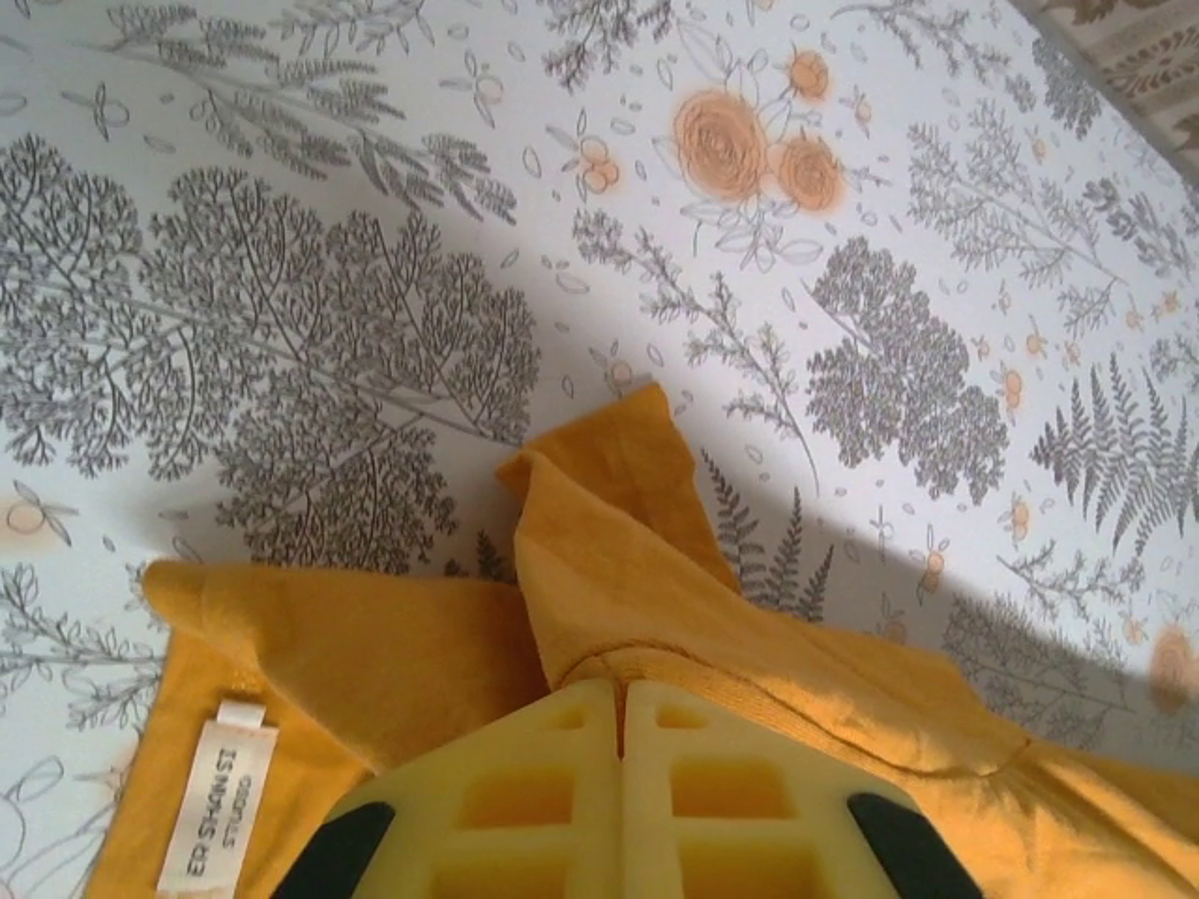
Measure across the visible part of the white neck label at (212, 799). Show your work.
Real span ≈ 1.7 cm
Endpoints: (184, 792), (255, 812)
Span in pixels = √((255 - 184)² + (812 - 792)²) = 74 px
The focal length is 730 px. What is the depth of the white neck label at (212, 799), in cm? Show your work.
Depth = focal length · real span / span in pixels = 730 · 1.7 / 74 = 16.8 cm
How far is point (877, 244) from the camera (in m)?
0.29
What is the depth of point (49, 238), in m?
0.17
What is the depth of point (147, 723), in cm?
17.1
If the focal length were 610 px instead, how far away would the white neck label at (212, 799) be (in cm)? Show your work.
Depth = focal length · real span / span in pixels = 610 · 1.7 / 74 = 14.0 cm
